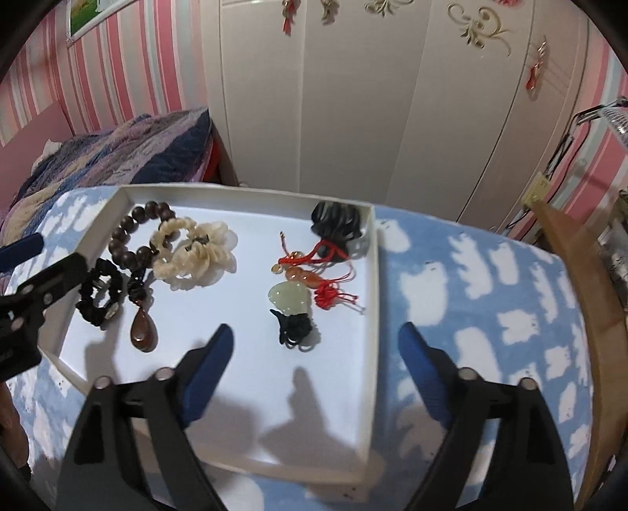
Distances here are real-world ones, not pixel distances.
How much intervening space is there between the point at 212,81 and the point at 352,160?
67.9cm

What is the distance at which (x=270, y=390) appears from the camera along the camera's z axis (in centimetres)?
16.1

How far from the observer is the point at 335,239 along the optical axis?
22.1 centimetres

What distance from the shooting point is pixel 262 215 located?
10.27 inches

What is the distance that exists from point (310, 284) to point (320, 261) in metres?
0.025

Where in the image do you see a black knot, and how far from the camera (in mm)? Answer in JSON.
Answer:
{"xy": [296, 327], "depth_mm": 176}

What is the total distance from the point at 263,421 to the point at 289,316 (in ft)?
0.282

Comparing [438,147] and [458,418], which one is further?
[438,147]

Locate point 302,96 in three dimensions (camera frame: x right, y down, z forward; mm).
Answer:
(-46, -594, 745)

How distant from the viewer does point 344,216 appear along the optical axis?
0.210 metres

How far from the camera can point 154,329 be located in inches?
6.96

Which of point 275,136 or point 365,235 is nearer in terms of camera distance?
point 365,235

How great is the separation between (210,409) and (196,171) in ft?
2.851

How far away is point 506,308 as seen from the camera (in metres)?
0.206

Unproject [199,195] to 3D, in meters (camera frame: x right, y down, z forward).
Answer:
(-0.131, -0.071, 0.248)

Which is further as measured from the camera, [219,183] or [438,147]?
[219,183]

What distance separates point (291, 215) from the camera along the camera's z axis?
0.257 meters

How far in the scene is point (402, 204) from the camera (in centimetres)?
108.4
